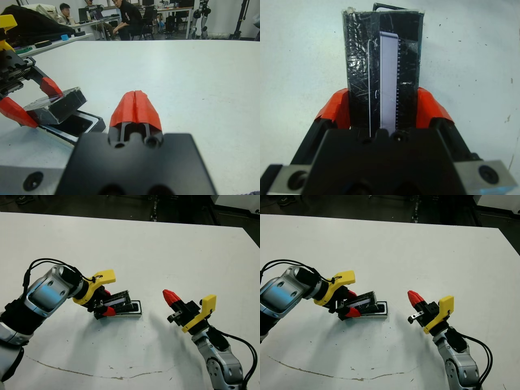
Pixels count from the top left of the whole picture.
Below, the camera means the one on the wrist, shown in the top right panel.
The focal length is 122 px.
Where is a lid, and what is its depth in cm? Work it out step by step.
Location: (381, 61)
Edge pixels: (347, 72), (418, 73)
Size in pixels = sqrt((418 - 347)**2 + (73 - 72)**2) = 71 px
Physical size ~ 6.2 cm
Distance from the camera = focal length * physical size / size in pixels = 122 * 6.2 / 71 = 10.7 cm
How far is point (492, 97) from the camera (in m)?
0.169
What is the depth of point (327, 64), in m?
0.157
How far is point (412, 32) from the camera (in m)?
0.097
